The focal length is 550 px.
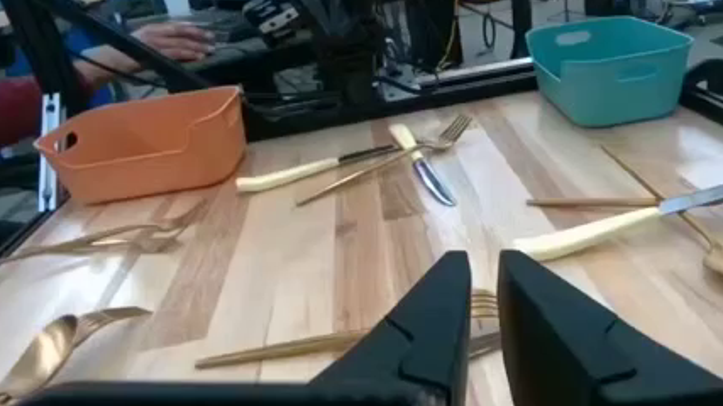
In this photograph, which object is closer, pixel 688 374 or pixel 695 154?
pixel 688 374

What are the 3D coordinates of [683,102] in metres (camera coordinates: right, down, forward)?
(0.368, -0.115, 0.582)

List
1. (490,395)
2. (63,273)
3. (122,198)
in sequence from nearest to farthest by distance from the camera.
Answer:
1. (490,395)
2. (63,273)
3. (122,198)

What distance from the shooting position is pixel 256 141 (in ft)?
2.48

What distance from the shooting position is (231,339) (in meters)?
0.39

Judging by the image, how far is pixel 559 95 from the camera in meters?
0.60

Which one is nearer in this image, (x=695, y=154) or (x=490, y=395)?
(x=490, y=395)

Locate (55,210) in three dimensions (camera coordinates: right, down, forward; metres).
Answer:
(-0.341, 0.007, 0.669)

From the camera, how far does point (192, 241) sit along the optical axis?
1.733ft

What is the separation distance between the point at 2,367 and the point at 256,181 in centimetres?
26.8

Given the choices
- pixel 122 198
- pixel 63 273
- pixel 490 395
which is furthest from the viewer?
pixel 122 198

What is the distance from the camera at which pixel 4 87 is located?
79.7cm

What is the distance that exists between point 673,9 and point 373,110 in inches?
167.93

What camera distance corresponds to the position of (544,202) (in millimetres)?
455

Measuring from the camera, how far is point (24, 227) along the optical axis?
2.065 ft

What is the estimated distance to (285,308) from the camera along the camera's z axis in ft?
1.32

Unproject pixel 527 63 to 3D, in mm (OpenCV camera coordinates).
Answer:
(246, -207, 782)

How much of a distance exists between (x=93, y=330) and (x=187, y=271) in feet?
0.29

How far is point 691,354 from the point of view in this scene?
28.1 cm

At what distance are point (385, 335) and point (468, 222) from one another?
39.4 centimetres

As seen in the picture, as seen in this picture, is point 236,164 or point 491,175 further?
point 236,164

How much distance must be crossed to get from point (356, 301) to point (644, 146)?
0.33 metres

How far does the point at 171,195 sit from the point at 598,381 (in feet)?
2.06
